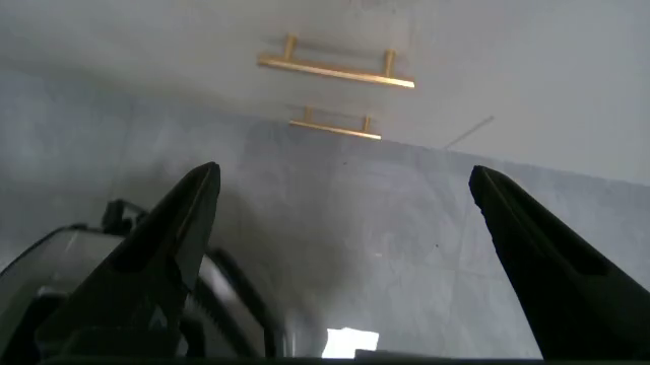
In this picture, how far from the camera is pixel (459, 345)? approximately 67.7 cm
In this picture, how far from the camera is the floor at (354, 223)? approximately 68.8 cm
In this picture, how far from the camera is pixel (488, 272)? approximately 67.6 cm
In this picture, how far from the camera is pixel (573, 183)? approximately 69.0 cm
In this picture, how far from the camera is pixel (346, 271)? approximately 68.4 cm
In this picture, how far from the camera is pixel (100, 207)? approximately 71.6 cm
